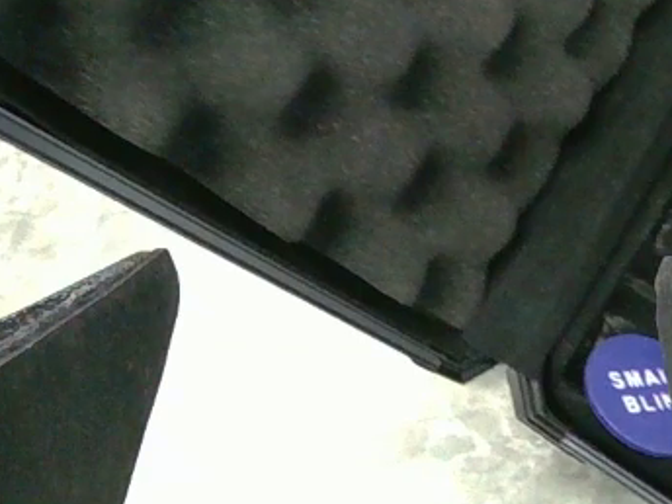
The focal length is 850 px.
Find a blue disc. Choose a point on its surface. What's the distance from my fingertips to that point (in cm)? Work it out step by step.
Where the fingertips would meet: pixel (412, 274), depth ~ 14.9 cm
Blue disc: pixel (624, 376), depth ~ 30.0 cm
Ahead = object depth - fingertip depth = 30.0 - 14.9 = 15.1 cm
Right of the fingertips ~ 6.9 cm
Down from the fingertips ~ 5.4 cm
Straight-line distance = sqrt(ahead**2 + right**2 + down**2) = sqrt(15.1**2 + 6.9**2 + 5.4**2) = 17.5 cm
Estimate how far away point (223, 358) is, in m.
0.345
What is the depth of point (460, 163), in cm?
26.4
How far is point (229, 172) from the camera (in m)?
0.215
